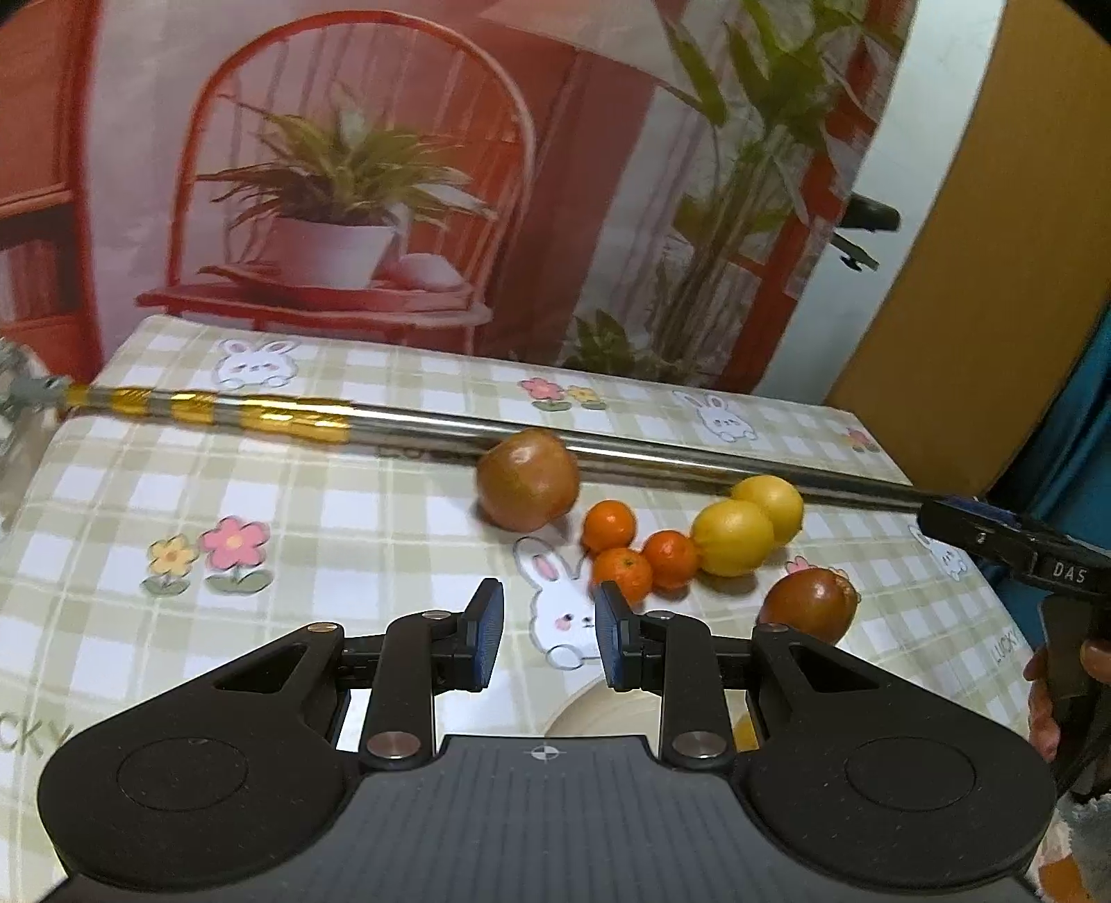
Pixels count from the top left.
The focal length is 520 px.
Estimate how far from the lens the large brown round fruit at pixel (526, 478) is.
Approximately 303 mm
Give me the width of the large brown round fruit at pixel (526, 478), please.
Approximately 64 mm
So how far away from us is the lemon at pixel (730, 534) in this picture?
Approximately 329 mm
